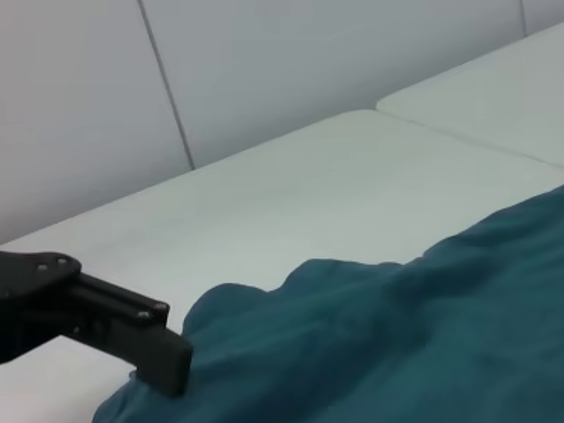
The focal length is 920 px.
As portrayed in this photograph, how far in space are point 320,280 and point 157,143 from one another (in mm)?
351

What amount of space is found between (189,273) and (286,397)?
0.209 metres

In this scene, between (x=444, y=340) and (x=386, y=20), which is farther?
(x=386, y=20)

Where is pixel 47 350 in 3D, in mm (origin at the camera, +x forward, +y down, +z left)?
(571, 84, 141)

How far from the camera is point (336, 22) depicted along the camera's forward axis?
34.98 inches

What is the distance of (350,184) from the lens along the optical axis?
69.7 centimetres

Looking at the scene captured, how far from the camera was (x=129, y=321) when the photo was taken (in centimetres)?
35.7

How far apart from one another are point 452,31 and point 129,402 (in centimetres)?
61.7

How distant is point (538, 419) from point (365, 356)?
9.7 cm

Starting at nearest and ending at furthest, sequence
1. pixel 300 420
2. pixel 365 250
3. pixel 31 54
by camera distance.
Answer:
1. pixel 300 420
2. pixel 365 250
3. pixel 31 54

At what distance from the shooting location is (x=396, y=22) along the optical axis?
3.004 feet

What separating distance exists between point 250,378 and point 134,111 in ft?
1.426

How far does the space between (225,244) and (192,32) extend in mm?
260

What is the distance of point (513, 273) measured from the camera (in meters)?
0.497

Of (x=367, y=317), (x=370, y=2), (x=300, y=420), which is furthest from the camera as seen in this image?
(x=370, y=2)

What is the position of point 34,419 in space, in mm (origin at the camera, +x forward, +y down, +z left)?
(503, 110, 131)

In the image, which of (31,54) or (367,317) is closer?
(367,317)

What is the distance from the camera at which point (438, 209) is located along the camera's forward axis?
2.013 ft

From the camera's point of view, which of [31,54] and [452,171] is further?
[31,54]

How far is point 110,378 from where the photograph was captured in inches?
20.55

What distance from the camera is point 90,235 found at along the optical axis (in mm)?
747

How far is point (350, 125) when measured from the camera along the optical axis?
2.728ft

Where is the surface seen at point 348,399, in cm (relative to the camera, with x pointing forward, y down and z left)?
(42.6, 8.7, -3.1)
